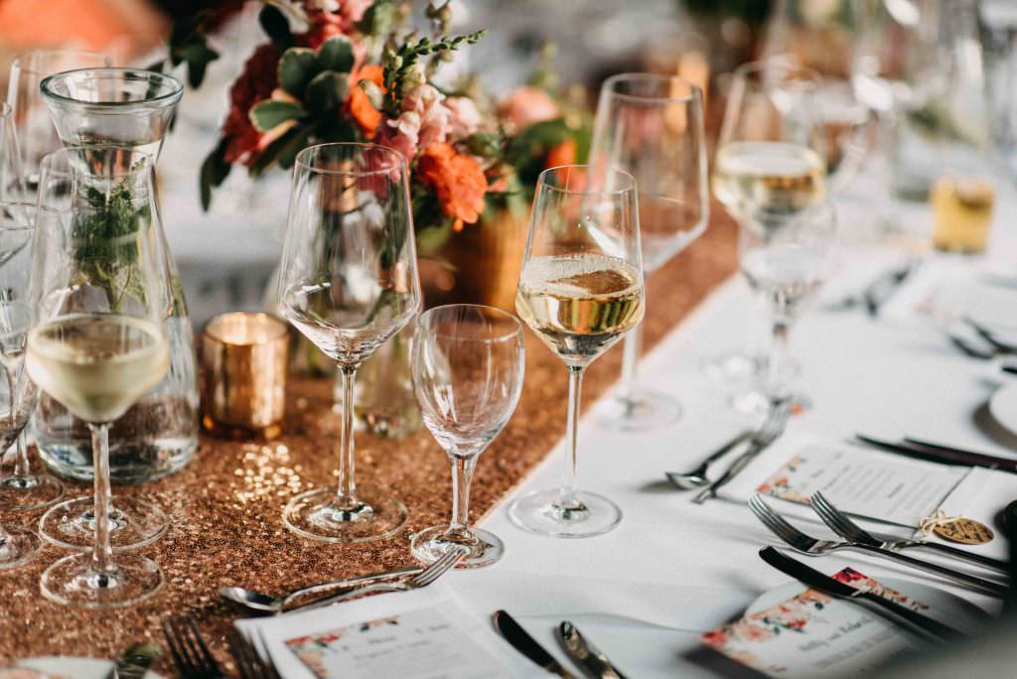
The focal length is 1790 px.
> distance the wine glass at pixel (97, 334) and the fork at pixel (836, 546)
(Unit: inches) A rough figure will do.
A string stretched from the wine glass at pixel (97, 334) to the fork at pixel (836, 546) would measure 16 inches.
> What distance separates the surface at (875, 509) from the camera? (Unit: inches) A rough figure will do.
The range from the camera to the surface at (875, 509) is 41 inches.
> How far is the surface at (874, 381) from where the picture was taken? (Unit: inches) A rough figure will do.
Along the camera's viewing axis, the surface at (874, 381) is 49 inches out.
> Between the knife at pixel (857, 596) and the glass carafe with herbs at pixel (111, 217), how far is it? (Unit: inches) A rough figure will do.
Between the glass carafe with herbs at pixel (111, 217) and the knife at pixel (857, 596), the distance is 17 inches.
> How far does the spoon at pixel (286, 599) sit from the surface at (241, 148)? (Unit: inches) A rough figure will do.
The distance of the surface at (241, 148) from the spoon at pixel (286, 599) is about 12 inches.
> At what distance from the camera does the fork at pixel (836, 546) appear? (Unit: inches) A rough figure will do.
The depth at the fork at pixel (836, 546) is 39 inches.
